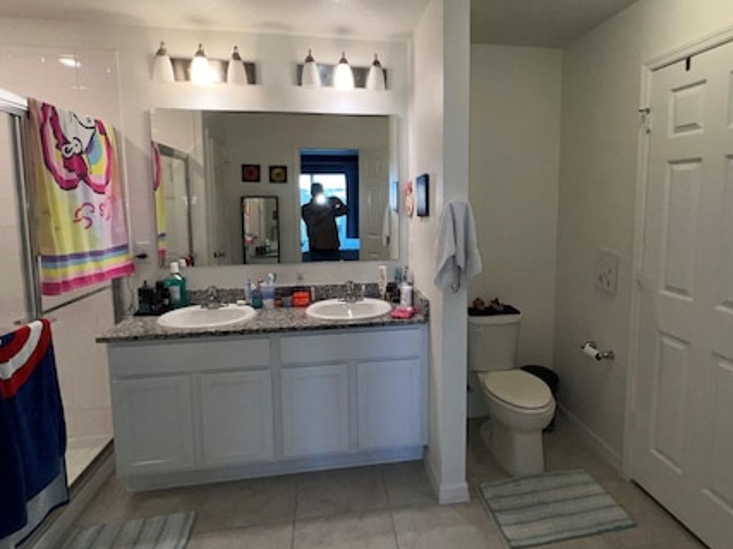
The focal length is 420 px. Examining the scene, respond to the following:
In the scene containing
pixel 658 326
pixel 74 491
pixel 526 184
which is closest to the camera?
pixel 658 326

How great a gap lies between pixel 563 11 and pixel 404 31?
863 mm

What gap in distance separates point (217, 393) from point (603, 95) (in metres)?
2.56

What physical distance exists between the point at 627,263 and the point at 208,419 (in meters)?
2.24

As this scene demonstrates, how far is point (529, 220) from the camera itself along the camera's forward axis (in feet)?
8.75

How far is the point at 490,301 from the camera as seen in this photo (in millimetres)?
2694

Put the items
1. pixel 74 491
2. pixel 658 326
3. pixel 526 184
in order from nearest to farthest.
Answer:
pixel 658 326, pixel 74 491, pixel 526 184

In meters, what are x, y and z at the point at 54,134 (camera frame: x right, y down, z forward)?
(-1.39, -0.64, 2.02)

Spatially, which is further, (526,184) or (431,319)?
(526,184)

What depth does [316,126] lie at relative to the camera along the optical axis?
98.4 inches

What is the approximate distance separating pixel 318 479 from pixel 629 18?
9.38 ft

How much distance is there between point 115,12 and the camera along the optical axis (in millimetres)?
2191

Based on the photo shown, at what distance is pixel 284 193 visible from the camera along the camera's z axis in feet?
8.37

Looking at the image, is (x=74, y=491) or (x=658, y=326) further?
(x=74, y=491)

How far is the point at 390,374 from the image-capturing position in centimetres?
227

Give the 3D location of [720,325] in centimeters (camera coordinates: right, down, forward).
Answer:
(141, 20, 157)

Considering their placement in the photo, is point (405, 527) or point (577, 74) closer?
point (405, 527)

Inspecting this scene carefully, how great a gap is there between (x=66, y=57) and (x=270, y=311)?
174cm

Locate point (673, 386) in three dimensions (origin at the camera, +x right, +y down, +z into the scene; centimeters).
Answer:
(139, 50, 183)

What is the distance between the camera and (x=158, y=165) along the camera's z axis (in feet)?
8.14

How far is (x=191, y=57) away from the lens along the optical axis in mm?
2393

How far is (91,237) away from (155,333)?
592 mm

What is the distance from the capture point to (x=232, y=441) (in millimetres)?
2253
